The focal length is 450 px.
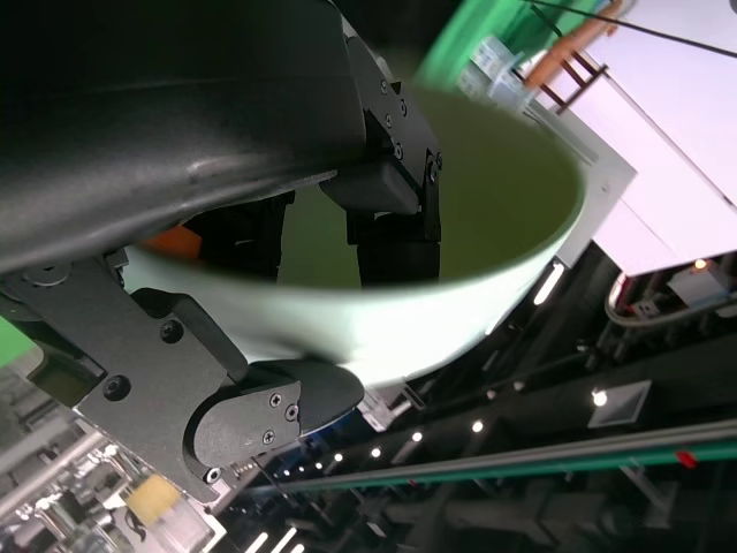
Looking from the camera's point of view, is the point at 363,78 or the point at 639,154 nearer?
the point at 363,78

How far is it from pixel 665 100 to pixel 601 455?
8.788 feet

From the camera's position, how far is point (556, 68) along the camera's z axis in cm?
90.0

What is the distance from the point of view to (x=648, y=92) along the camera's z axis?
1.54 metres

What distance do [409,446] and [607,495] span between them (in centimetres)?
306.5

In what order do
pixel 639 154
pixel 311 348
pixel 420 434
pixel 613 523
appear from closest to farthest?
pixel 311 348 < pixel 639 154 < pixel 613 523 < pixel 420 434

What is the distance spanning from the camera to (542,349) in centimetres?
502.9

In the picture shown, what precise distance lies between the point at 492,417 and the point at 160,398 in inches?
209.44

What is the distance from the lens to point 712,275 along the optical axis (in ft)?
12.22

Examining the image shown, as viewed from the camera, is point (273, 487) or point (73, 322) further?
point (273, 487)

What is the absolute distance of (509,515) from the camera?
3.87m

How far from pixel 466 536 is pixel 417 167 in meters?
4.97

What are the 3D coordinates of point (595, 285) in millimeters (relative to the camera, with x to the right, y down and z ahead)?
(2533, 85, 5163)

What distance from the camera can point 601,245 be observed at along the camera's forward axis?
216.3cm

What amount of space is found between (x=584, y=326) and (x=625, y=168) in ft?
13.41

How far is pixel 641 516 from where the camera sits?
3.13m

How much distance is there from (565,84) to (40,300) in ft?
3.66

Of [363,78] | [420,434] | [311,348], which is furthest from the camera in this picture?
[420,434]

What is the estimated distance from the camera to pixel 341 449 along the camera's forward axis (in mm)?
7130

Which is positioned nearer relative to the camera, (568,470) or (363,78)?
(363,78)

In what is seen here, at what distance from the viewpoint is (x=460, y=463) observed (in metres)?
4.70

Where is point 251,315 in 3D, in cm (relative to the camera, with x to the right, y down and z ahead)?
(-3.4, 1.0, 12.1)

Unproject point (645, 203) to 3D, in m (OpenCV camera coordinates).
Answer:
(1.114, -0.308, 1.844)
